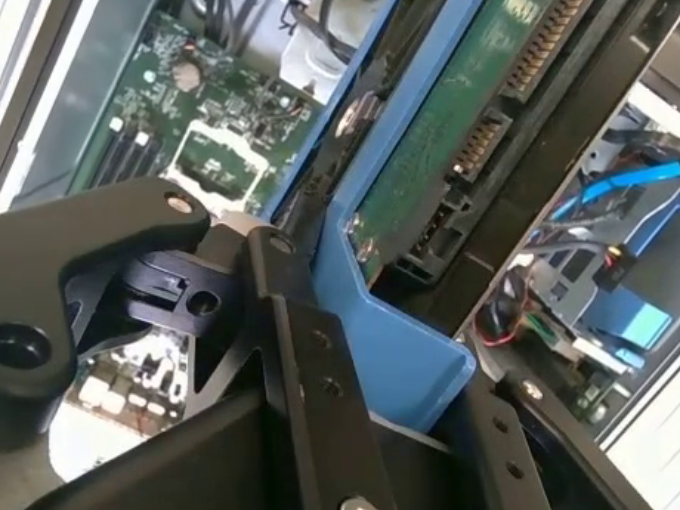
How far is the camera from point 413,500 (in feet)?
0.28

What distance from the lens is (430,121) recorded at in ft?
0.42

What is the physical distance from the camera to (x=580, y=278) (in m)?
0.39

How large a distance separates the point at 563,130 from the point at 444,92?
0.092ft

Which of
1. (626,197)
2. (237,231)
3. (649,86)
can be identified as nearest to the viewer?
(237,231)

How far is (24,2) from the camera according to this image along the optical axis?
1.460 ft

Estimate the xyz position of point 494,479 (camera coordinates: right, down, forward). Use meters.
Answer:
(0.023, 0.033, 0.087)

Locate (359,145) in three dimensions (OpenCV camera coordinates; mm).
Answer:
(5, -29, 158)

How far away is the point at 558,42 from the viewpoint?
0.362 ft

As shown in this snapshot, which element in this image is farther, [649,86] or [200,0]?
[200,0]

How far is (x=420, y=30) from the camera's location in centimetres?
15.9

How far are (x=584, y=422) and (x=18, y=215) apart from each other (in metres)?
0.42

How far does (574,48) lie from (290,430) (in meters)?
0.09

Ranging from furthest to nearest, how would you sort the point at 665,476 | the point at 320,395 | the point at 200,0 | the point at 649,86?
the point at 665,476 → the point at 200,0 → the point at 649,86 → the point at 320,395

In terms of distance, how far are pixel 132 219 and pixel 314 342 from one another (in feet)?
0.12

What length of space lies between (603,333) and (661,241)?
0.10m

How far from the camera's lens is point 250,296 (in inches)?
4.10

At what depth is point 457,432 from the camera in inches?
4.07

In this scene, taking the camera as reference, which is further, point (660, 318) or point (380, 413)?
point (660, 318)

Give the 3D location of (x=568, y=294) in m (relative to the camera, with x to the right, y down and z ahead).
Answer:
(0.154, 0.027, 0.396)

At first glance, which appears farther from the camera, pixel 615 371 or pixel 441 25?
pixel 615 371

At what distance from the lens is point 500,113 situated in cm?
11.6

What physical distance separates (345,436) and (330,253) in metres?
0.06
